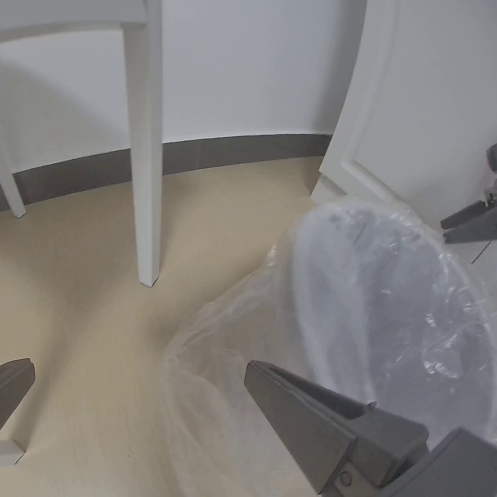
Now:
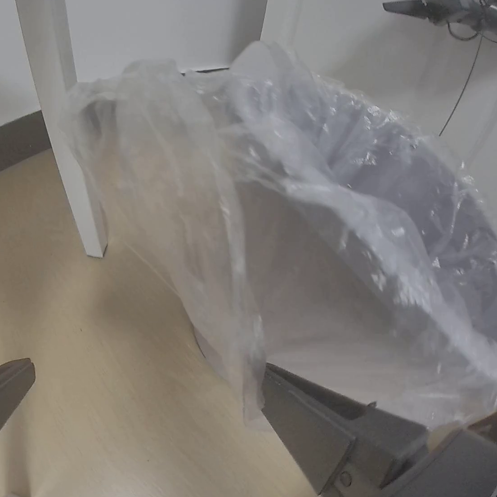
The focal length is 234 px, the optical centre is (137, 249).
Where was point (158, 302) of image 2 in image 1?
[183, 337]
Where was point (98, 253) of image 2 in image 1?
[148, 283]
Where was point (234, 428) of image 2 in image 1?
[206, 459]
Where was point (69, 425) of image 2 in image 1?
[80, 405]
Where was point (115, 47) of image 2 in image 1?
[207, 105]
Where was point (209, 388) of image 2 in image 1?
[199, 419]
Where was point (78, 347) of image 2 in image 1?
[109, 350]
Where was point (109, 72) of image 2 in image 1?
[198, 126]
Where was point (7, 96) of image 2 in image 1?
[108, 131]
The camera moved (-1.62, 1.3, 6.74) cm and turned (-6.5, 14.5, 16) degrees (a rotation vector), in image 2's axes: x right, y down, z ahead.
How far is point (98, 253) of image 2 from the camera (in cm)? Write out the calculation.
Match in image 1: (148, 283)
Lens distortion: small
Without the rotation = (148, 283) rotated by (6.5, -14.5, -16) degrees = (94, 261)
Parallax in y = 261 - 253 = 8 px, too small to triangulate
Depth: about 32.3 cm
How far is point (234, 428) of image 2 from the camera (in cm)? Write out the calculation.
Match in image 1: (206, 459)
Lens distortion: too large to triangulate
Depth: about 20.0 cm
